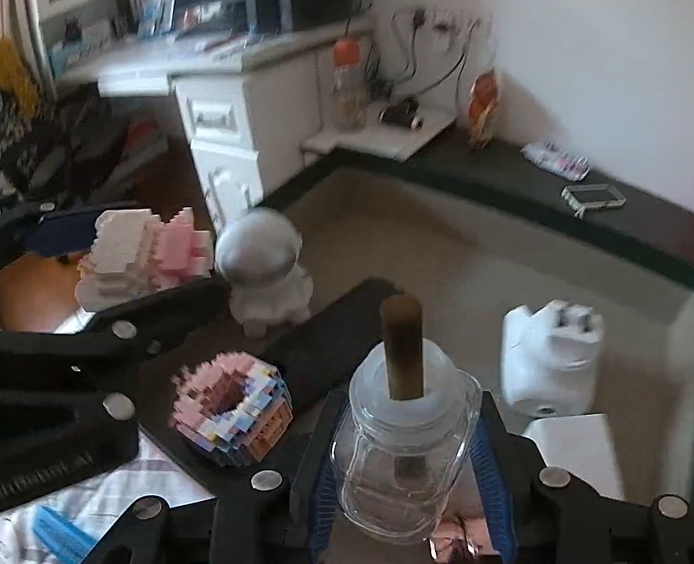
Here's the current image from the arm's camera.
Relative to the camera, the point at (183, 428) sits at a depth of 16.3 cm.
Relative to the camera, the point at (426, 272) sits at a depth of 26.9 cm.
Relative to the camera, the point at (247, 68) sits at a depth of 82.1 cm.
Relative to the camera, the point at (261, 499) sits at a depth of 7.2 cm.
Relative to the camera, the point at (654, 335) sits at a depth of 21.2 cm.
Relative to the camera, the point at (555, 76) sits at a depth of 89.8 cm.
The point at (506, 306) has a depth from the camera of 24.3 cm.
